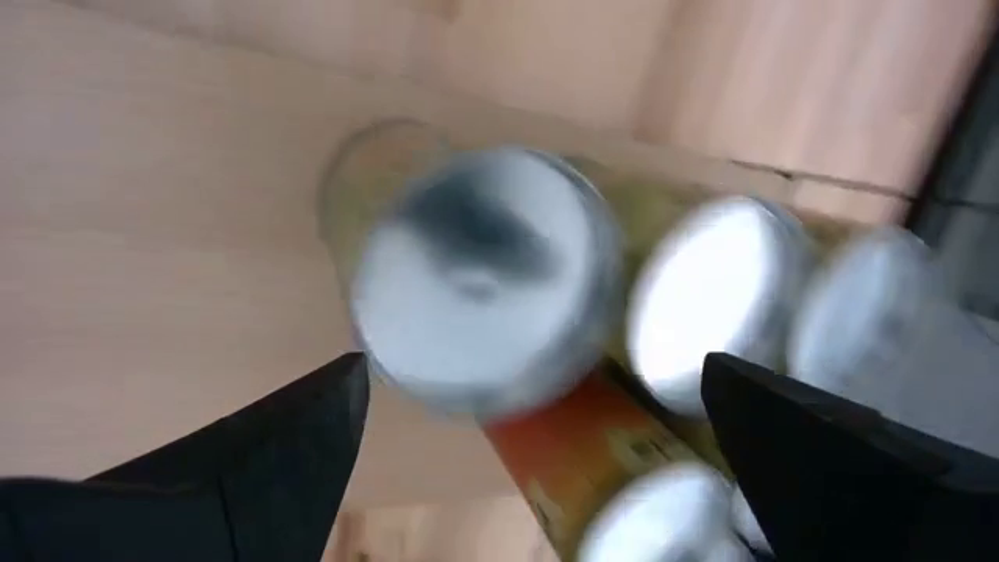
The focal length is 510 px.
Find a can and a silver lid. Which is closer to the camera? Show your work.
Can: at (723, 275), depth: about 15.4 cm
Silver lid: at (484, 291), depth: about 12.2 cm
Compare the depths: 12.2 < 15.4
Answer: silver lid
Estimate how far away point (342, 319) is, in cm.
21.0
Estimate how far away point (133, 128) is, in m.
0.163
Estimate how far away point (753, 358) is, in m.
0.170
